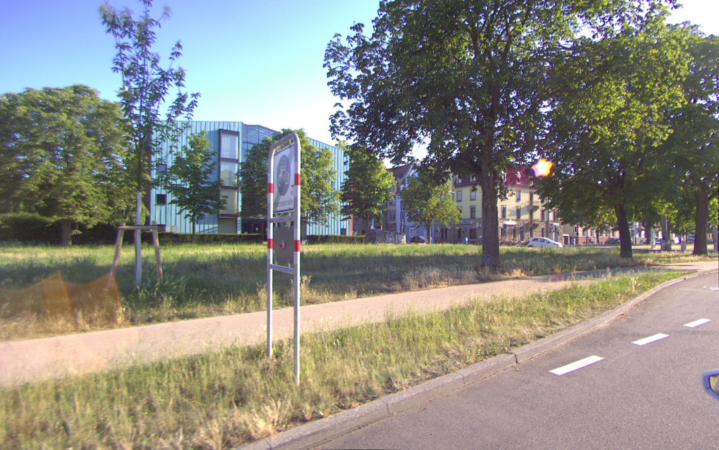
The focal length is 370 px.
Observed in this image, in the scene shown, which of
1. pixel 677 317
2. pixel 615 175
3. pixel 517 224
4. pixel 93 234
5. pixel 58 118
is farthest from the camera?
pixel 517 224

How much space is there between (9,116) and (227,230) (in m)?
25.0

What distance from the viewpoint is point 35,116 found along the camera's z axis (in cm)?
2218

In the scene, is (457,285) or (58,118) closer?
(457,285)

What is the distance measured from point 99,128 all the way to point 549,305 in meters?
29.3

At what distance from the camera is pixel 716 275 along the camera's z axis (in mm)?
13051

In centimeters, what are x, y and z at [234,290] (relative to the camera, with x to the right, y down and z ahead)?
(-254, 120, 734)

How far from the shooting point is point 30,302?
5.96 meters

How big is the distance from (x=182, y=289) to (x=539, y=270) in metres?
10.7

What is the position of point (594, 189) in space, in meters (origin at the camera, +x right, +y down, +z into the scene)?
(13.00, -2.07, 20.60)

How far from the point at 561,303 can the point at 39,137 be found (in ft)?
90.7

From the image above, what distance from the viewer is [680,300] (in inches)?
326

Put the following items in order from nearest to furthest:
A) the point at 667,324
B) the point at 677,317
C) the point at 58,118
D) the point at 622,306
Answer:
the point at 667,324 < the point at 677,317 < the point at 622,306 < the point at 58,118

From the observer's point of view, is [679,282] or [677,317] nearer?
[677,317]

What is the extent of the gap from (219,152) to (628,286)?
43.6 meters

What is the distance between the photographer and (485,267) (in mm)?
11407

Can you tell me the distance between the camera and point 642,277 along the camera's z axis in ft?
34.2

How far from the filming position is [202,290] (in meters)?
7.16

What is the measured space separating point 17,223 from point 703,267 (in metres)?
43.0

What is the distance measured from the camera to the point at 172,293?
6.52 meters

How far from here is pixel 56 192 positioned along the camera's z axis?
21355 millimetres

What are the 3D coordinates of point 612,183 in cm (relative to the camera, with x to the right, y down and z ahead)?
(1228, -207, 1814)
